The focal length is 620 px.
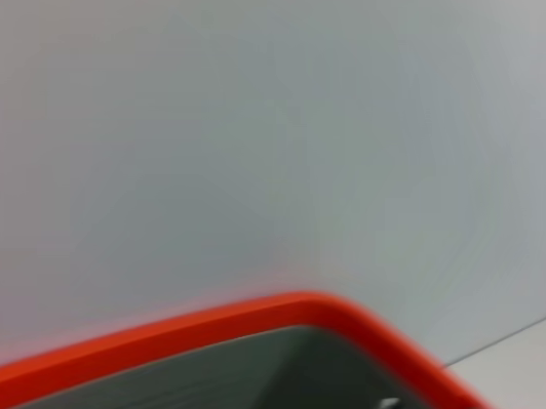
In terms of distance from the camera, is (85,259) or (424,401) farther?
(424,401)

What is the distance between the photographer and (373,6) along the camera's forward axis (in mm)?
341

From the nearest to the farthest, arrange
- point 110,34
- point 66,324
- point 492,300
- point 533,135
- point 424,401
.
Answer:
point 110,34
point 66,324
point 424,401
point 533,135
point 492,300

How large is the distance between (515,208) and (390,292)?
15.9 cm

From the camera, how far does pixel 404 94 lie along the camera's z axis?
15.51 inches

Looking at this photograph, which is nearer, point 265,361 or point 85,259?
point 85,259

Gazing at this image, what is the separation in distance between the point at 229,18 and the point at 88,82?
0.072 m

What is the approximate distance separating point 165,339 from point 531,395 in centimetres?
45.9

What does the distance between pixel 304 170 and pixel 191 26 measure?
0.394ft

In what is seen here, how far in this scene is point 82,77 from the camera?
259mm

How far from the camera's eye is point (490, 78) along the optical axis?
44.6 centimetres

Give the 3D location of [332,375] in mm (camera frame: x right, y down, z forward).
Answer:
(40, 117, 424)

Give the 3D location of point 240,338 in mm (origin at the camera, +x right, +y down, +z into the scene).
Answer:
(-20, 82, 380)

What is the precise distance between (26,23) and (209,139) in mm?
104

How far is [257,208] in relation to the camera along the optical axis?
1.172 ft

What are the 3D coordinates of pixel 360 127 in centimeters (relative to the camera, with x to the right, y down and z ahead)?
(5.3, -4.7, 38.2)

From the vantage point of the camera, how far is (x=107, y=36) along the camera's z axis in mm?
258

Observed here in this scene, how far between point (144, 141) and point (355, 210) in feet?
0.575

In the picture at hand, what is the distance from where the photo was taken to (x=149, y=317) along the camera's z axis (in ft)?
1.126

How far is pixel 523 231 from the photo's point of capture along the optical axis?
0.606 m

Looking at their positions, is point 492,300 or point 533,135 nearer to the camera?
point 533,135

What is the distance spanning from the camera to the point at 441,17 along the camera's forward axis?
1.250 feet

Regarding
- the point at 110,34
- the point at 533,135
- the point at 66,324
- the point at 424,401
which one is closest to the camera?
the point at 110,34
